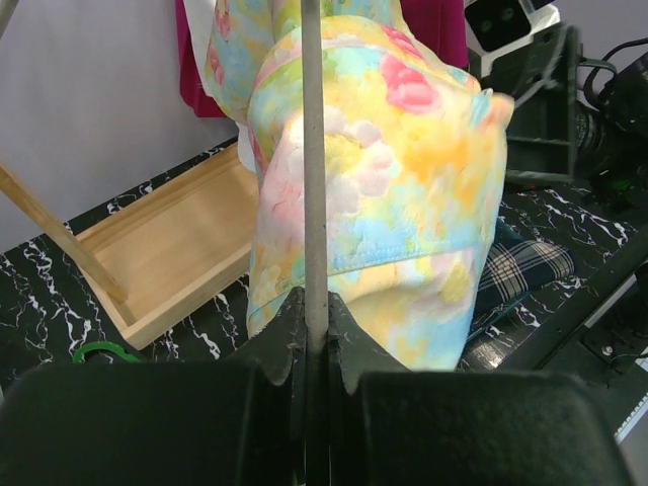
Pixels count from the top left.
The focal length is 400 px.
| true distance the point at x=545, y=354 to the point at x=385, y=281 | 57 centimetres |
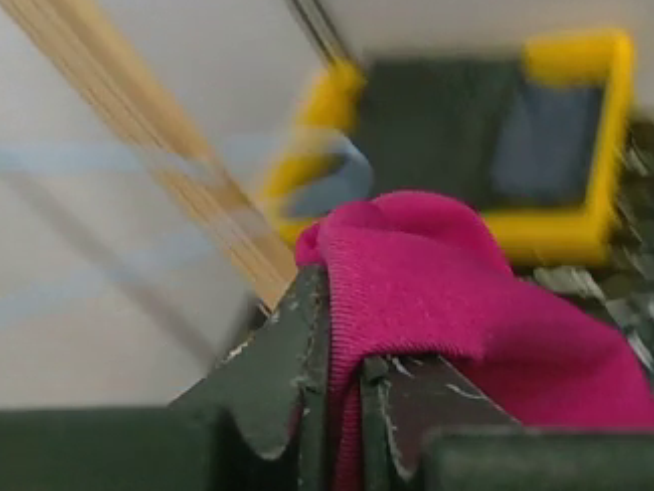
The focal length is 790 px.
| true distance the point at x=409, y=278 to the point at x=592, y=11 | 72 centimetres |
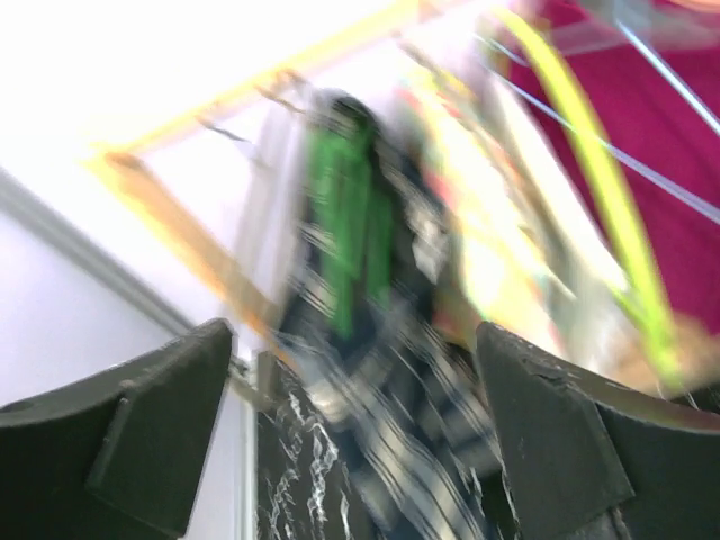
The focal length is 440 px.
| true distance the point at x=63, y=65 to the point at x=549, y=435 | 56 centimetres |
